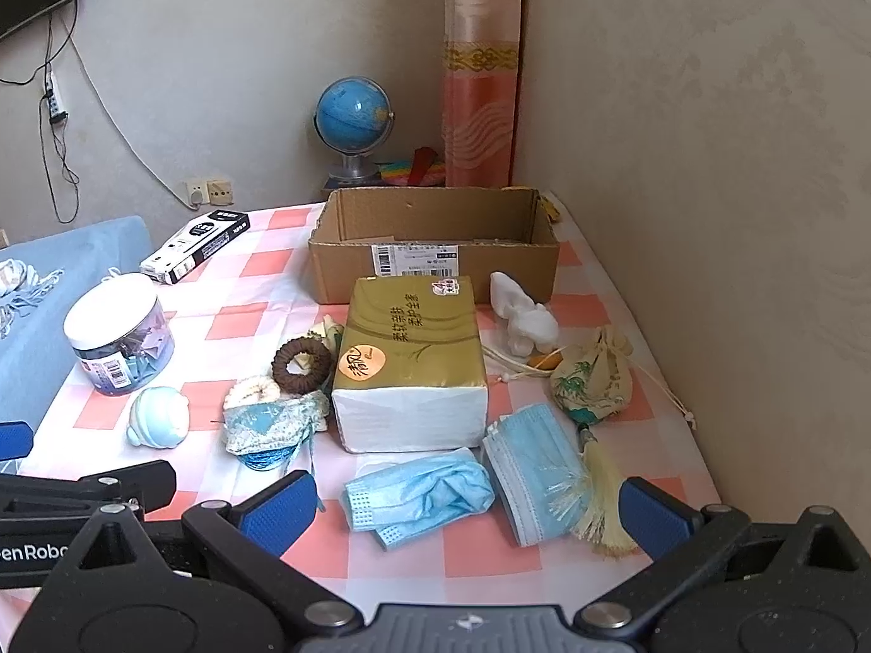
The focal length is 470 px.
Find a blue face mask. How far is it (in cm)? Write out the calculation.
Location: (403, 502)
Edges: (404, 463), (430, 531)
Size in the image = √((430 − 404)² + (531 − 463)²) = 73 px
Actual size ≈ 4.3 cm
Distance = focal length × actual size ÷ size in the image = 470 × 4.3 ÷ 73 = 27.7 cm
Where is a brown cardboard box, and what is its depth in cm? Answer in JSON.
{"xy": [501, 231], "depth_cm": 52.6}
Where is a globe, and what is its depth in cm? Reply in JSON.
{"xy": [354, 117], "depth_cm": 105.3}
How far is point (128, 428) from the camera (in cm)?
28.1
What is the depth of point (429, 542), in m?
0.264
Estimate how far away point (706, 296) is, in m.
0.323
